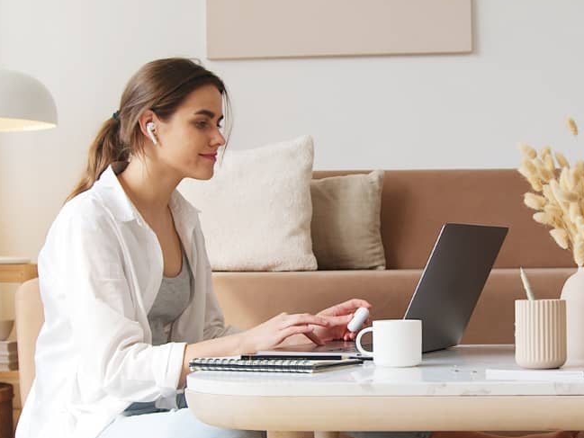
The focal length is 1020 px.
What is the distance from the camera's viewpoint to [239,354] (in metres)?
1.68

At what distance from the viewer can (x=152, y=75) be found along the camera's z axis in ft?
6.68

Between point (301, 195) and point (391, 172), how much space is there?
1.59 feet

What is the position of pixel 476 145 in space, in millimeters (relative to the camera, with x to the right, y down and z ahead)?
(669, -269, 3668)

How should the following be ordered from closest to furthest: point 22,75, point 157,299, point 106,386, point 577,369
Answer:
point 577,369, point 106,386, point 157,299, point 22,75

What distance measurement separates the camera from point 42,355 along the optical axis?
76.2 inches

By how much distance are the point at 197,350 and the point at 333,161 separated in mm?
2091

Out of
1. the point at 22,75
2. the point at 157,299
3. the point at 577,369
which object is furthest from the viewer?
the point at 22,75

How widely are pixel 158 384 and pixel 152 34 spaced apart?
2.37m

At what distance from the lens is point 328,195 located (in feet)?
10.8

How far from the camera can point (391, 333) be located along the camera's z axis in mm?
1530

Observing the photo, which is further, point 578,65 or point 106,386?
point 578,65

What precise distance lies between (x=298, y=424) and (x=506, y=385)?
287 mm

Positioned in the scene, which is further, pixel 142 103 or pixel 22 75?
pixel 22 75

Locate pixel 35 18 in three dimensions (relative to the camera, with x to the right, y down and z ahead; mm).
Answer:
(-945, -746, 3954)

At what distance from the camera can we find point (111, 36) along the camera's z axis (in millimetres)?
3905

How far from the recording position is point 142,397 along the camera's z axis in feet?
5.83

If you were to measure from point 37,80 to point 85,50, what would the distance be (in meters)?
0.54

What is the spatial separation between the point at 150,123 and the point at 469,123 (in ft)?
6.12

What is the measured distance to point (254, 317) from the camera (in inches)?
112

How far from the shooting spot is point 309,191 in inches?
125

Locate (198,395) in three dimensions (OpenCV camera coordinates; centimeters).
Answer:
(-13, 25, 145)

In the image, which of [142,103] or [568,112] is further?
[568,112]
